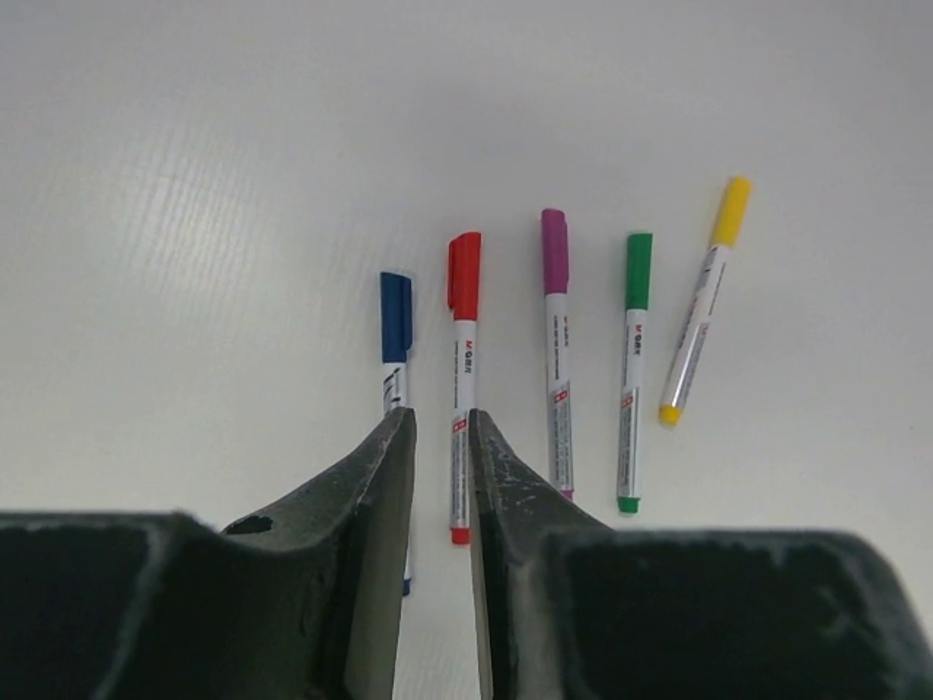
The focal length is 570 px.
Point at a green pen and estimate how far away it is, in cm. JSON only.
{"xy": [639, 241], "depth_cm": 28.9}
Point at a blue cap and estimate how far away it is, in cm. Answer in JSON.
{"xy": [394, 285], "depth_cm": 25.5}
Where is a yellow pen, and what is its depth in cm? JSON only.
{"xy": [726, 226], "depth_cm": 30.7}
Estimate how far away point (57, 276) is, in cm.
22.9
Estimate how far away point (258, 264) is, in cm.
24.9
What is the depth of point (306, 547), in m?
0.063
